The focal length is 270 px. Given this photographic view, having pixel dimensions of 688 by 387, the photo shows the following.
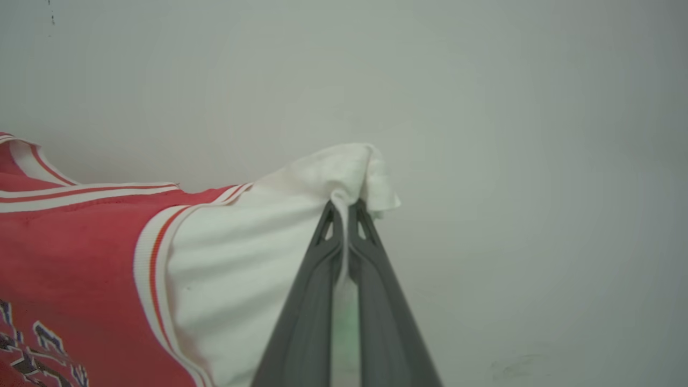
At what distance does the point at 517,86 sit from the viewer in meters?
0.285

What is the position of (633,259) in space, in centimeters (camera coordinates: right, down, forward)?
(43.1, 10.3, 36.2)

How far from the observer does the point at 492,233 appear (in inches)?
13.44

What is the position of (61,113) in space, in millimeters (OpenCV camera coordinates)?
(-322, -88, 285)

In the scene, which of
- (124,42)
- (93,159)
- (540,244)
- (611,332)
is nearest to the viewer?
(124,42)

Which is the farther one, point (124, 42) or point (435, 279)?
point (435, 279)

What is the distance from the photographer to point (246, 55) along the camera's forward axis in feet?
0.896

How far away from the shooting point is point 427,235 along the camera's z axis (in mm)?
340

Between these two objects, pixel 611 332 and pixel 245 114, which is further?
pixel 611 332

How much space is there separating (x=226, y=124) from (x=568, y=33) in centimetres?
38.0

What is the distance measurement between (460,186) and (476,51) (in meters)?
0.152

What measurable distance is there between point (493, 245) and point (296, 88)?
0.317 metres

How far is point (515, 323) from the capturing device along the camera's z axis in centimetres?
38.2

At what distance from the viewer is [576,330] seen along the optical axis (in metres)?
0.390

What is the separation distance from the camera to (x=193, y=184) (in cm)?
31.4

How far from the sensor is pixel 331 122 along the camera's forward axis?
0.969ft

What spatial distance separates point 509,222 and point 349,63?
283 mm

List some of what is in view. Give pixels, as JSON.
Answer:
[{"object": "garment", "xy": [236, 258]}]
